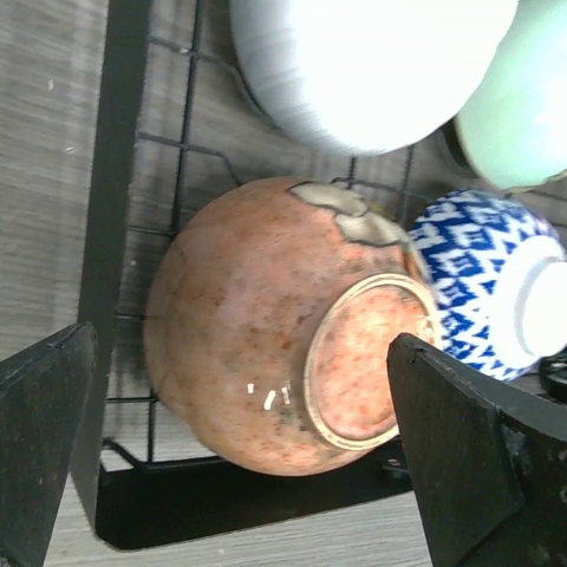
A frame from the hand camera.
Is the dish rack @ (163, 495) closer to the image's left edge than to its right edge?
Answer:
Yes
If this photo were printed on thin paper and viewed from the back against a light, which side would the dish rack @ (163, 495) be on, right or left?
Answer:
Right
